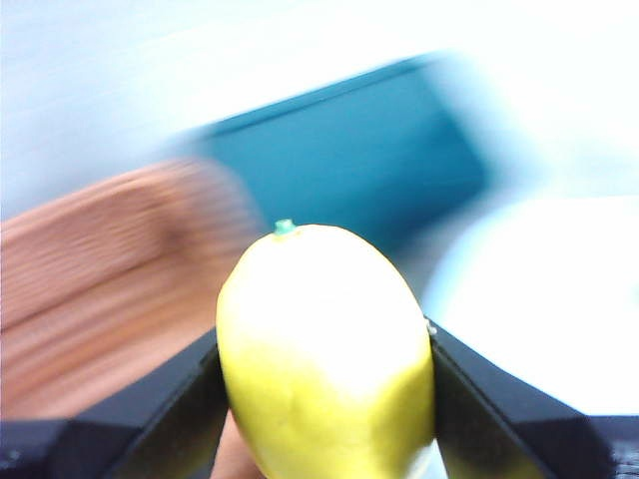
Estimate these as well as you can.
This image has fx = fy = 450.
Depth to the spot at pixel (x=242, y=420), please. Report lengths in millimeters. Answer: 99
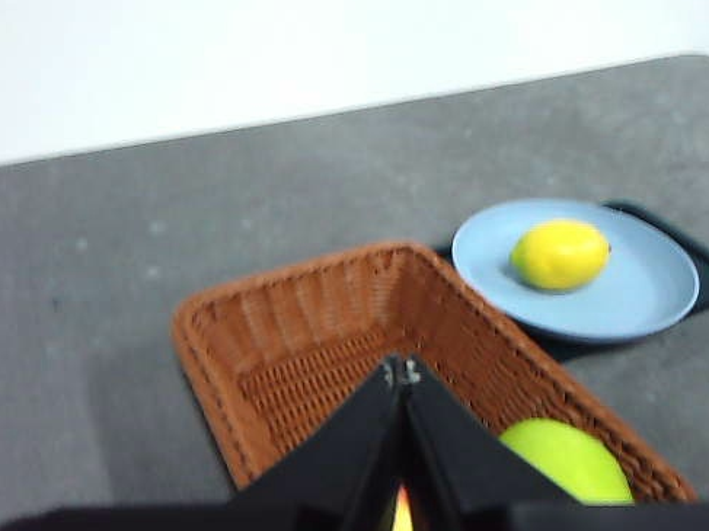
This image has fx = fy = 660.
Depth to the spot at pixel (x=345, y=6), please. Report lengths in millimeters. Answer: 790
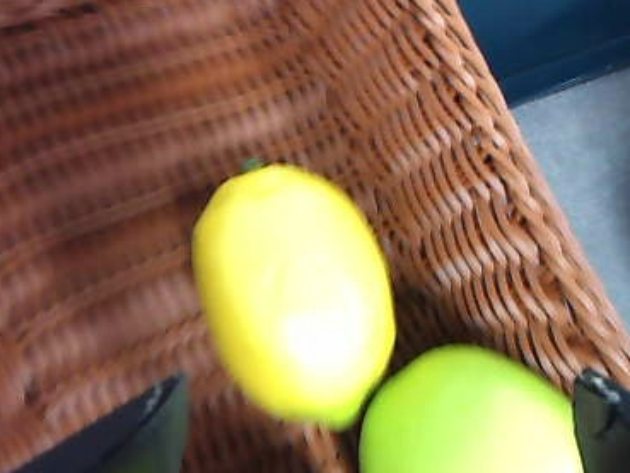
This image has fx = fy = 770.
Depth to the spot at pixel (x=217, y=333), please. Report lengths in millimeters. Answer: 229
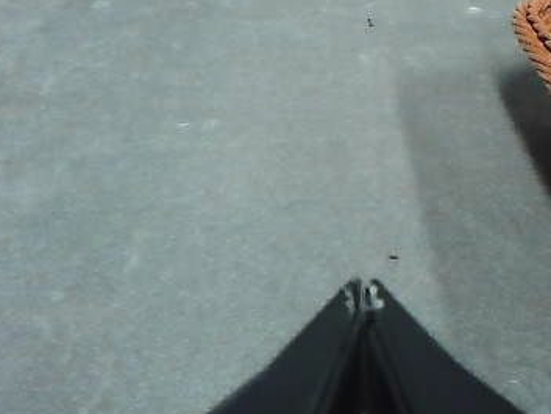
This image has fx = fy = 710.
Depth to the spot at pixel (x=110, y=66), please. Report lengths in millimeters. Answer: 480
